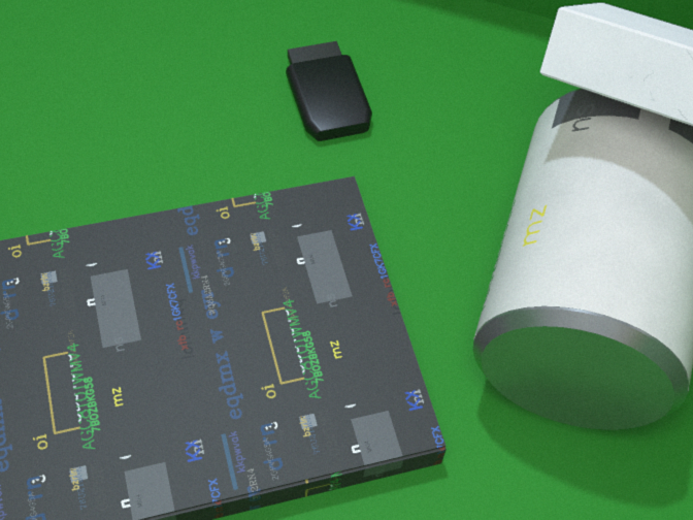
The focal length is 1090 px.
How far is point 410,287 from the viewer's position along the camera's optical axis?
43.0 centimetres

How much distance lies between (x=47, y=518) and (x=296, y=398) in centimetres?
9.2

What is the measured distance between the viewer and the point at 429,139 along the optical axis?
471mm

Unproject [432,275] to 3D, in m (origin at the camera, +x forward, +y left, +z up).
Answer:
(0.434, -0.034, -0.006)

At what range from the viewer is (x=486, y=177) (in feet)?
1.51

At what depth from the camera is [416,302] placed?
1.399 ft

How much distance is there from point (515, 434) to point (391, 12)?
0.22 metres

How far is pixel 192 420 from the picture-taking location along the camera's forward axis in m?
0.38

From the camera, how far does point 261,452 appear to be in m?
0.37

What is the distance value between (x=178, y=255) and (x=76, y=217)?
0.05 meters

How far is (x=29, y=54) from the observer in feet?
1.59

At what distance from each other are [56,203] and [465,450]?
0.19 m

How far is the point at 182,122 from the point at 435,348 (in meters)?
0.15

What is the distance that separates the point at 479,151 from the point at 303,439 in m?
0.16

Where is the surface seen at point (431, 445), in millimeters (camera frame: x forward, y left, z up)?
(379, -30, -65)

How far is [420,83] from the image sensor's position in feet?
1.60

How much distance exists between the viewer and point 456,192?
0.46 metres

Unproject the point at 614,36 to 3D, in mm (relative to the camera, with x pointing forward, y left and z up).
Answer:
(354, -88, 73)
